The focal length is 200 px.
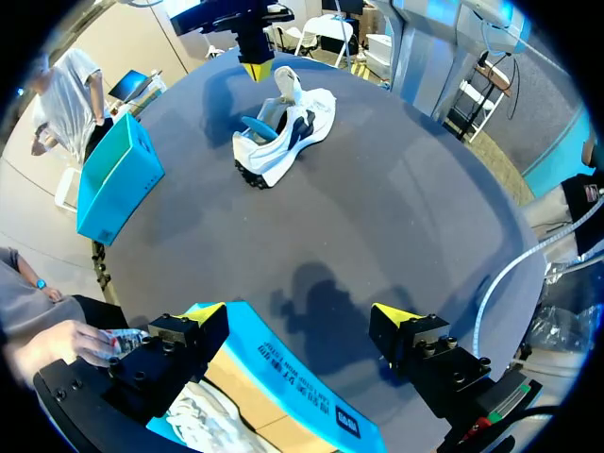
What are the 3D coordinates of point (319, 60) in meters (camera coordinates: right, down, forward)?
(0.236, -2.076, 1.766)

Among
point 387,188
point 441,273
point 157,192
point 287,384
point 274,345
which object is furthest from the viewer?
point 157,192

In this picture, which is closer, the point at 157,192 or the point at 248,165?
the point at 248,165

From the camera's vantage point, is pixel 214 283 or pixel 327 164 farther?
pixel 327 164

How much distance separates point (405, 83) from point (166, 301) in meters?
1.083

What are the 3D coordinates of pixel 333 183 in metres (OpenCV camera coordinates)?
(0.064, -0.091, 0.370)

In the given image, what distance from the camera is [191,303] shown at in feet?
1.088

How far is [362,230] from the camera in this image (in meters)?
0.337

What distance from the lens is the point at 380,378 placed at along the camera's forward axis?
25.5 centimetres

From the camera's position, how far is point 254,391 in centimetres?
25.3

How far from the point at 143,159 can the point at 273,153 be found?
1.129 ft

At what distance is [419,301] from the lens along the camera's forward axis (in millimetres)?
288

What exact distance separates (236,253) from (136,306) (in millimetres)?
322

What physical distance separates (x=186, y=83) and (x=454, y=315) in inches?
48.83

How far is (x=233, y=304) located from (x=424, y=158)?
479mm

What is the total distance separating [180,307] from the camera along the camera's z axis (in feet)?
1.084

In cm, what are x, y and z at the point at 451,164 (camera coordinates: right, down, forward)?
(36.1, -15.8, 35.5)

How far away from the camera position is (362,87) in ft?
1.501

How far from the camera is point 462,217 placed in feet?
1.042

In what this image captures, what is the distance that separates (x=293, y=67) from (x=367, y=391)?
2.994 ft

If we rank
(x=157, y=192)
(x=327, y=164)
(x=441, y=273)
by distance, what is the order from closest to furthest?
(x=441, y=273) → (x=327, y=164) → (x=157, y=192)

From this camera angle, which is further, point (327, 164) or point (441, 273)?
point (327, 164)

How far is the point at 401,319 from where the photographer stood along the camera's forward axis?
0.256 feet
